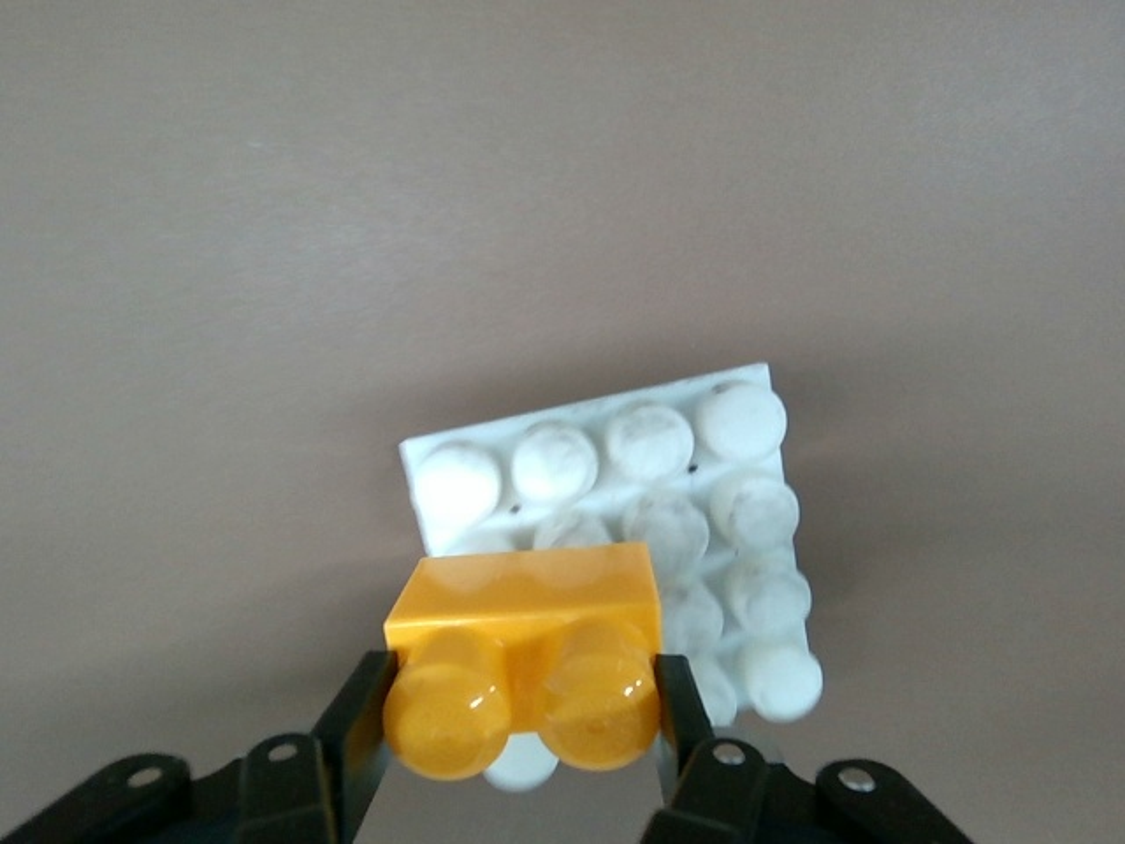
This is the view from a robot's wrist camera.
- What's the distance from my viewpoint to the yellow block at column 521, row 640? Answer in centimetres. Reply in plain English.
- The camera is separated from the yellow block at column 521, row 640 by 15.6 centimetres.
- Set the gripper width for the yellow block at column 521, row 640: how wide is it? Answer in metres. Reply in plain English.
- To grasp the yellow block at column 521, row 640, the gripper must open about 0.054 metres.
